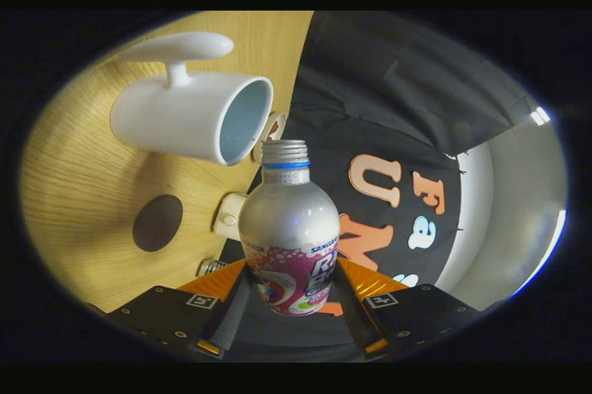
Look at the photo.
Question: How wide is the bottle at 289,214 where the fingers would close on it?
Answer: Looks like 6.0 cm.

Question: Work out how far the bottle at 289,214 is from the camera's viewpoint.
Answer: 9.7 cm, roughly.

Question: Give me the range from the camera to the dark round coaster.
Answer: Maybe 21.5 cm.

